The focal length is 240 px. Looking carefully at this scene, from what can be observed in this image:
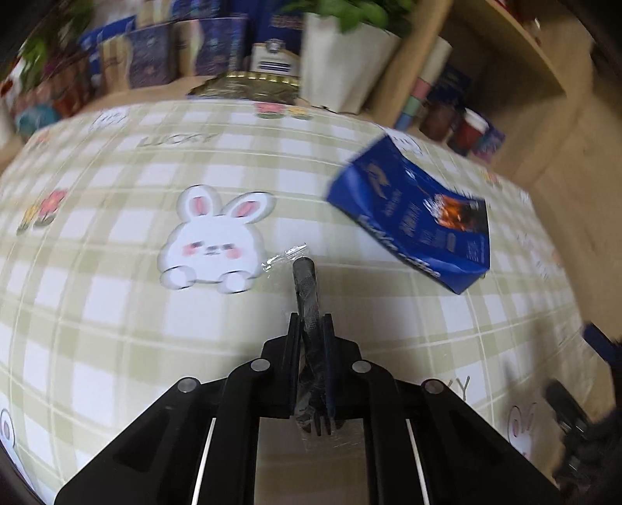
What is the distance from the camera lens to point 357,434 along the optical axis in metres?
0.11

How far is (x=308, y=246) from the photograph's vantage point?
17.7 cm

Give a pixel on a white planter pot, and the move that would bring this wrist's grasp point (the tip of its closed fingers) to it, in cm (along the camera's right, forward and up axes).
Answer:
(342, 66), offset (5.6, 17.1, 35.4)

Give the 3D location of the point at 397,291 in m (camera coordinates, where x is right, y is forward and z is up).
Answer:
(0.068, 0.174, -0.026)

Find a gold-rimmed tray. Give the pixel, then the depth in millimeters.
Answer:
(249, 87), 402 millimeters

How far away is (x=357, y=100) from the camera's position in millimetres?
380

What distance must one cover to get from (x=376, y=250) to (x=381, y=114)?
0.34 metres

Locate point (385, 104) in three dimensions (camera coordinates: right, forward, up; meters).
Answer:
(0.144, 0.368, 0.291)

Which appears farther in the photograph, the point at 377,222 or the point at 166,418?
the point at 377,222

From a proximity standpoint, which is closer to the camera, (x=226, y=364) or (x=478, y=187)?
(x=226, y=364)

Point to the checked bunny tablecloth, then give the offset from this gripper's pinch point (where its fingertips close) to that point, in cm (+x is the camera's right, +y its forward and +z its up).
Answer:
[117,311], offset (-12.3, -1.6, 0.1)

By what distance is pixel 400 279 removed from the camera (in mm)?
181

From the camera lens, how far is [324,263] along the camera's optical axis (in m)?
0.17

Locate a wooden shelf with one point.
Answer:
(505, 58)

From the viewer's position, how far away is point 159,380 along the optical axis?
0.337ft

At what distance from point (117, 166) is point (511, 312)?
463 mm

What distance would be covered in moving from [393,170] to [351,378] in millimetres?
213

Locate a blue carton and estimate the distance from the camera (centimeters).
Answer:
[412, 222], 20.0 centimeters

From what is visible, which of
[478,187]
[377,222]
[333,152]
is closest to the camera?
[377,222]

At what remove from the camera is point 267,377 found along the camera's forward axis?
0.234 feet

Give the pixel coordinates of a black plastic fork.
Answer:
[305, 280]

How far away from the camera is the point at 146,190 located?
169 millimetres

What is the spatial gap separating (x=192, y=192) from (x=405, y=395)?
199 mm
